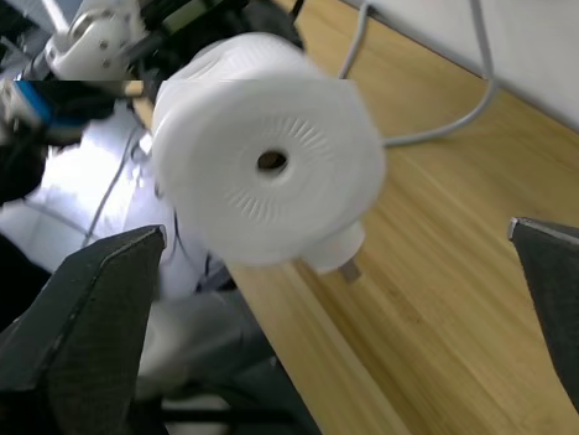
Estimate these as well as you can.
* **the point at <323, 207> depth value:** 0.135 meters
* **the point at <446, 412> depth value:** 0.325 meters
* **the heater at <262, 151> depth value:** 0.125 meters
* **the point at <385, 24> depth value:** 0.537 meters
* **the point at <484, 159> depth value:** 0.383 meters
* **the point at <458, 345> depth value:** 0.338 meters
